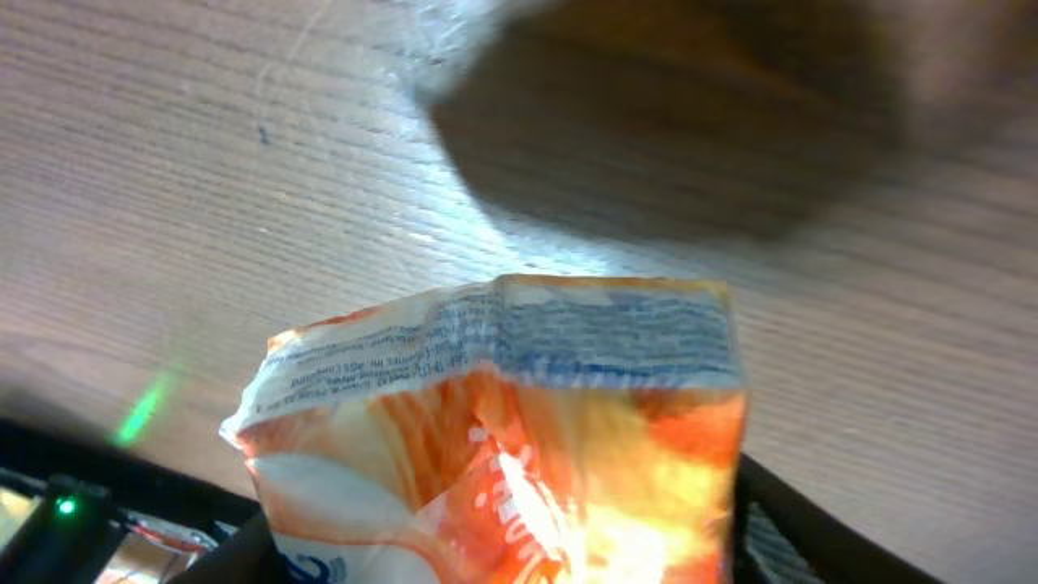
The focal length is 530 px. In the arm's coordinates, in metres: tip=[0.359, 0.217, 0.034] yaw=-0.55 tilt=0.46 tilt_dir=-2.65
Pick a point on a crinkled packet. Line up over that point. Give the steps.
Crinkled packet: pixel (484, 429)
Going straight down, the gripper lands at: (560, 305)
Offset right in the image ≈ -0.003 m
Offset up in the image ≈ 0.031 m, after correcting for the viewing angle (in raw pixels, the point is below the landing spot)
Image right, in the arm's axes = (cos(yaw), sin(yaw)) = (cos(-0.55), sin(-0.55)) = (0.853, -0.523)
Image up, in the arm's axes = (-sin(yaw), cos(yaw)) = (0.523, 0.853)
Move = offset right * image right + offset up * image up = -0.003 * (0.853, -0.523) + 0.031 * (0.523, 0.853) = (0.014, 0.028) m
New position = tip + move = (0.359, 0.217) + (0.014, 0.028) = (0.373, 0.245) m
Distance to move = sqrt(0.014^2 + 0.028^2) = 0.031 m
Lined up to begin with (within 0.02 m)? 0.031 >= 0.02, so no
